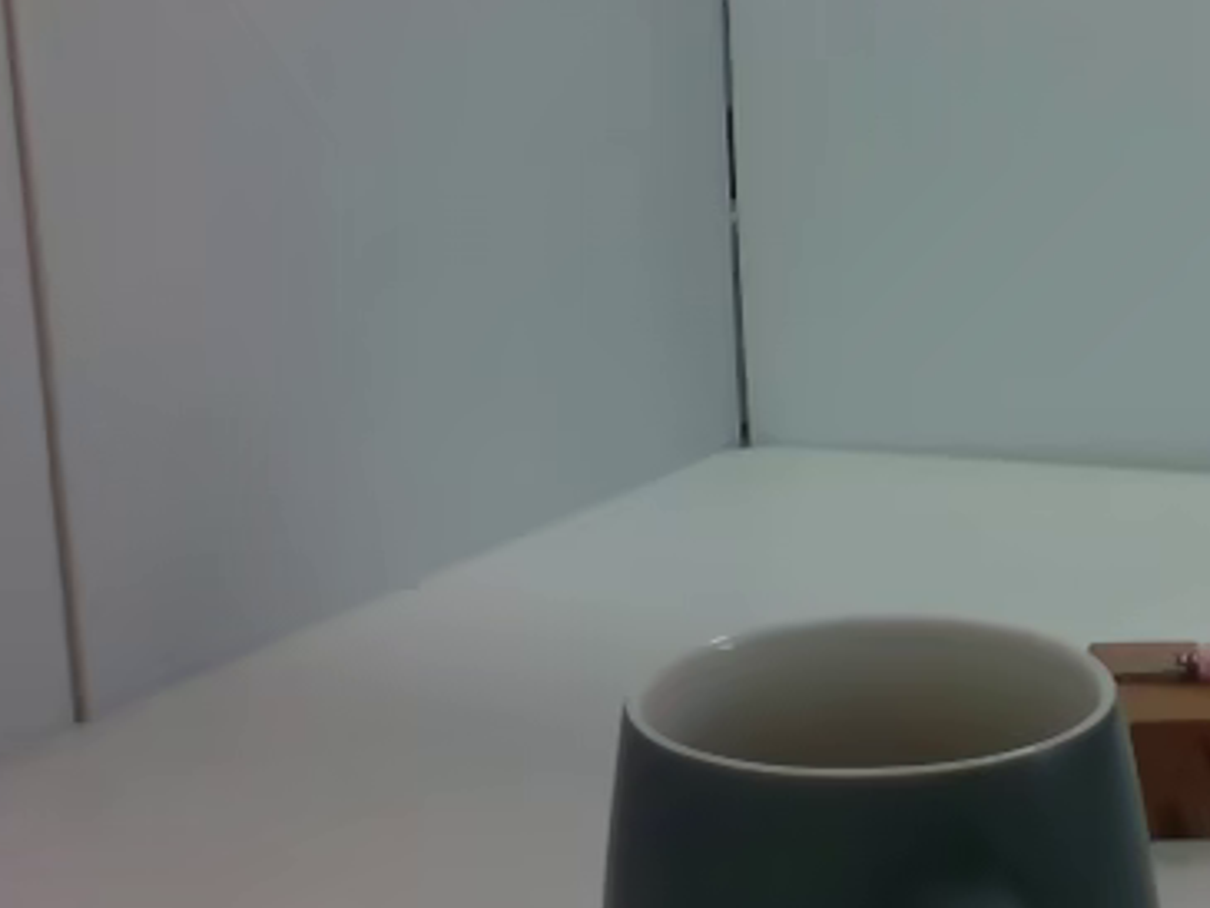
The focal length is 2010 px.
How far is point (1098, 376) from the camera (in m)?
0.866
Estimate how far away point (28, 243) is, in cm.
57.6
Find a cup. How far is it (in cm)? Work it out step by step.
Location: (883, 906)
Edge pixels: (608, 869), (1148, 869)
Size in pixels = 1148 - 608 = 540 px
Physical size ≈ 8.3 cm
Depth = focal length * physical size / size in pixels = 2010 * 8.3 / 540 = 30.9 cm
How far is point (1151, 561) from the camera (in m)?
0.718
